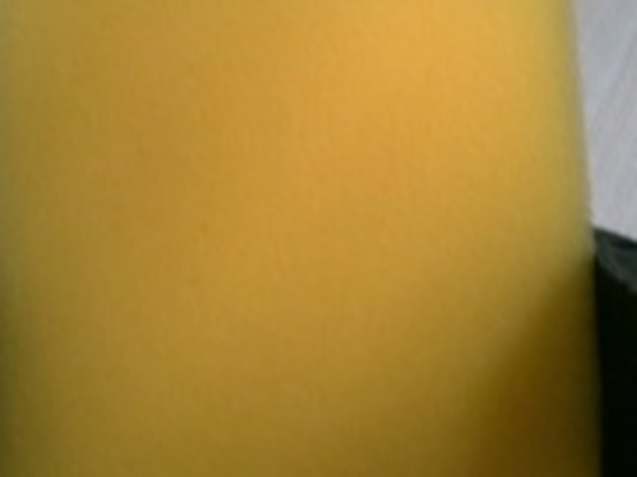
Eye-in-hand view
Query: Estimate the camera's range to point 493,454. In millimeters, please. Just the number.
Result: 82
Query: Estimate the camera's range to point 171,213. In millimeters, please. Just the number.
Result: 78
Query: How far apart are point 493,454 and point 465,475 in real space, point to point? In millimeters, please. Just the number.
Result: 4
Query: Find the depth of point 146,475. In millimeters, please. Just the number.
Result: 76
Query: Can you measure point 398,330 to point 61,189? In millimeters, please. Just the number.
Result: 37
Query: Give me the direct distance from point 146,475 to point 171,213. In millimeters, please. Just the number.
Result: 26
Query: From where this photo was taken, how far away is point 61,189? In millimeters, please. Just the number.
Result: 76
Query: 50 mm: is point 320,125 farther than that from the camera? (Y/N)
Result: Y
